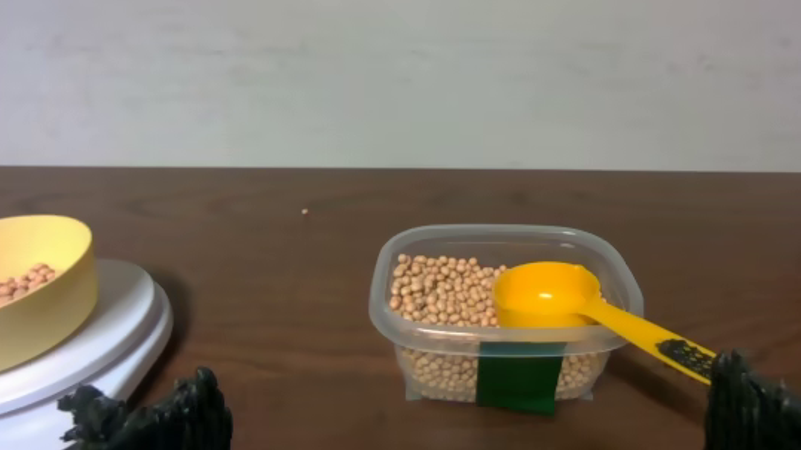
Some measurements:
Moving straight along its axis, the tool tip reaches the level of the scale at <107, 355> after 15.7 cm.
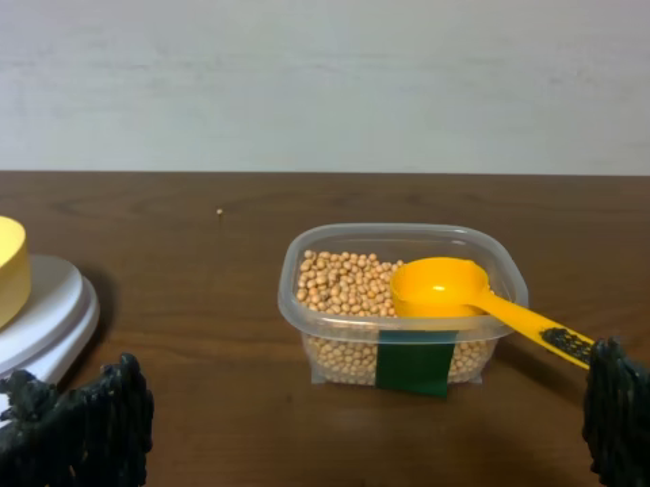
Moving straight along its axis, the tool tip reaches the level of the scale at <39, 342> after 15.8 cm.
